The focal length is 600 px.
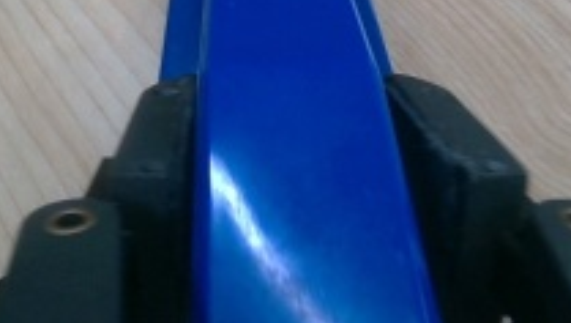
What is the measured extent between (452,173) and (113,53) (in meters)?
0.105

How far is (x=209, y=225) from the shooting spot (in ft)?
0.214

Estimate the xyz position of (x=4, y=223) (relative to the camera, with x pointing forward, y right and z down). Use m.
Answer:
(0.127, -0.061, 0.013)

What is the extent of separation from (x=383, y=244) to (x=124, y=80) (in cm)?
9.9

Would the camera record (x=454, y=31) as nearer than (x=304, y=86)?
No

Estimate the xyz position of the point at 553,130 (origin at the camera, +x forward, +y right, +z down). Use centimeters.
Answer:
(14.0, 6.1, -0.8)

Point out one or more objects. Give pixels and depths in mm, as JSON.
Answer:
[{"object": "glossy blue stapler", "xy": [296, 165], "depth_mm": 69}]

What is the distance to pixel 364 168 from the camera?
2.74 inches

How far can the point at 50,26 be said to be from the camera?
154 mm

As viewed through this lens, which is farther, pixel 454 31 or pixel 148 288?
pixel 454 31

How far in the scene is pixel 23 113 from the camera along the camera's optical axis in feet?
0.460

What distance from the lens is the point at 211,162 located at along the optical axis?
0.227 feet

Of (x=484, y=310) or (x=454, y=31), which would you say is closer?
(x=484, y=310)

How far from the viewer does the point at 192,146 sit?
0.252ft

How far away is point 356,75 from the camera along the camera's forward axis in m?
0.078

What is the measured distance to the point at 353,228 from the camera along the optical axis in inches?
2.57

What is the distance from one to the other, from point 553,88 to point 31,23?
13.5 centimetres

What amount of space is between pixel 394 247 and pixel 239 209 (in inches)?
0.67
